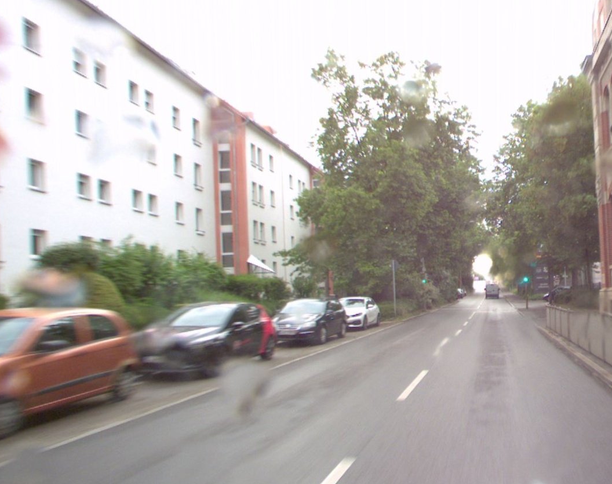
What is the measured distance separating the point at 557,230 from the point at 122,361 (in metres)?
24.0

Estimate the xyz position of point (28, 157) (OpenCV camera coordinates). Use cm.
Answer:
(-977, -300, 2605)

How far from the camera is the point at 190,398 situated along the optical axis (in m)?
9.40

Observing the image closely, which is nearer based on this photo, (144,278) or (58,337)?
(58,337)

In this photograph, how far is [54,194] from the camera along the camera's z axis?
88.8 feet

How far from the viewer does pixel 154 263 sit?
973 inches

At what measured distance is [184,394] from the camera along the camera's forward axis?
32.9ft

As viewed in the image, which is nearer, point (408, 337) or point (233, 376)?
point (233, 376)

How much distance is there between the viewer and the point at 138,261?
24518 millimetres

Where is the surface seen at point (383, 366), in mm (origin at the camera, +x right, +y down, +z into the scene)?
(1614, 2543, 11706)

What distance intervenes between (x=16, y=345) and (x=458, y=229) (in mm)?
57040

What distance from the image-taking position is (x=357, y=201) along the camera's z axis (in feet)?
98.6

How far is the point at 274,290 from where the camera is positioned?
36007 millimetres

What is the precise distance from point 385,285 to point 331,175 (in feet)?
26.3

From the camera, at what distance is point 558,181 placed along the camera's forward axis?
24.9 metres

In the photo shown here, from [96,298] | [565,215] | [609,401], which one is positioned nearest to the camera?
[609,401]

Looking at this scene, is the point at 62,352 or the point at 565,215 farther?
the point at 565,215

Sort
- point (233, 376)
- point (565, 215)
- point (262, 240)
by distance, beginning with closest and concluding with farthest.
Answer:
point (233, 376) < point (565, 215) < point (262, 240)

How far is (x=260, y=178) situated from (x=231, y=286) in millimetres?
13112

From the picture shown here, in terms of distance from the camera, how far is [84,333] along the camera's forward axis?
9504 millimetres

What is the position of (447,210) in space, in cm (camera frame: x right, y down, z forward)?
(1237, -290, 4886)

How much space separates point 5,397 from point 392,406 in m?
4.55

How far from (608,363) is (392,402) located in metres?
4.63
